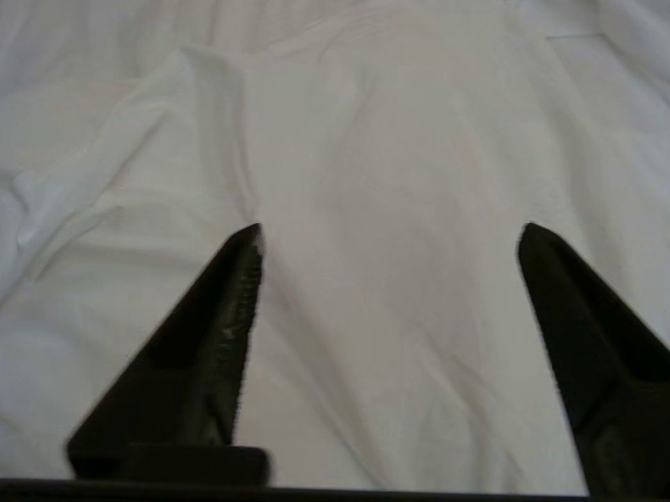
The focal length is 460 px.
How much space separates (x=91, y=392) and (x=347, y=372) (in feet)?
0.610

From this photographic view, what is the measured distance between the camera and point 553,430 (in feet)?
0.810

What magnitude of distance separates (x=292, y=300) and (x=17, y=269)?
227 millimetres

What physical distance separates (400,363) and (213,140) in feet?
0.871

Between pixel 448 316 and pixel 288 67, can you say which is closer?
pixel 448 316

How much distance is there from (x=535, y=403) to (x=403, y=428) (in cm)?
7.7

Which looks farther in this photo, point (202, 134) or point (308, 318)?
point (202, 134)

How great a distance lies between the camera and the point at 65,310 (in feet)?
1.082

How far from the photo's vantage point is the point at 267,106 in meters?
0.408

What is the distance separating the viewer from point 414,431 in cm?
26.5

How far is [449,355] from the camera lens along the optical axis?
26.2 centimetres

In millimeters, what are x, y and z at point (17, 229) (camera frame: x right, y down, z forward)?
(-258, -18, 378)

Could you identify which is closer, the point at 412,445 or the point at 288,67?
the point at 412,445

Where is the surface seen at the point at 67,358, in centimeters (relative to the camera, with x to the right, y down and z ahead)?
(-18.8, 7.6, 32.5)

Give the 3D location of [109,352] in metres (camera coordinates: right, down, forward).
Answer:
(-0.153, 0.069, 0.312)

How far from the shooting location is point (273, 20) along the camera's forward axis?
1.300 ft

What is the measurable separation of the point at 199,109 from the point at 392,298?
25.6 centimetres

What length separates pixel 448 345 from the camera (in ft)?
0.865

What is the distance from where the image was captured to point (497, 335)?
25.8cm

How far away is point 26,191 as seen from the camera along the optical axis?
15.88 inches

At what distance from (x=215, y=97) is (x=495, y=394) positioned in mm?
333
